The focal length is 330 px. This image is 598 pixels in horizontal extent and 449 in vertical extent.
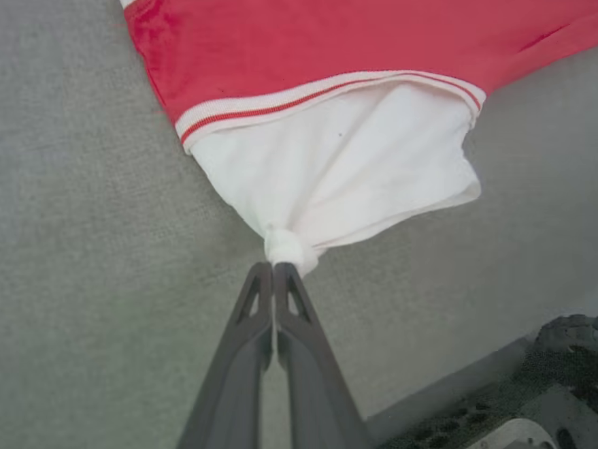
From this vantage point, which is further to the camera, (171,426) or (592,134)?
(592,134)

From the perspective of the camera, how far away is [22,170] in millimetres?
160

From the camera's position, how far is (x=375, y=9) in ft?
0.701

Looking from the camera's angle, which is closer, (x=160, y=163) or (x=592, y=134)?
(x=160, y=163)

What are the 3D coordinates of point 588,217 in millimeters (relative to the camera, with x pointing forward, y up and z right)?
(218, 4, 186)

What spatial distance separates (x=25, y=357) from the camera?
0.150 meters

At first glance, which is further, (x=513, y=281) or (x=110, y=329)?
(x=513, y=281)

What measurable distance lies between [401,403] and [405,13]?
0.775ft

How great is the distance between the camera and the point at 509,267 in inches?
7.99

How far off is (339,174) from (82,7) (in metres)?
0.189

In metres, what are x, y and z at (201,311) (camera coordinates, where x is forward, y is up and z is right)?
(0.169, -0.044, -0.050)

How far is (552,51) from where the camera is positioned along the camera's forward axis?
0.236m

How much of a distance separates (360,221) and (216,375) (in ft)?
0.379

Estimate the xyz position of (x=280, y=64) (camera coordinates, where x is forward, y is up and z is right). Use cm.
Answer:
(19.0, 9.2, -1.1)

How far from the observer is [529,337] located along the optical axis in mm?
194

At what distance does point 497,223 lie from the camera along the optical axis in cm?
20.6

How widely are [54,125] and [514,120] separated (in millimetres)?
278

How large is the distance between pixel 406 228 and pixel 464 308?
0.055m

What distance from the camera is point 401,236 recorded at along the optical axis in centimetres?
19.4

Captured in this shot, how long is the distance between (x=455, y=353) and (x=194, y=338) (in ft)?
0.459

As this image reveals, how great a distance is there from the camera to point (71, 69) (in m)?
0.177
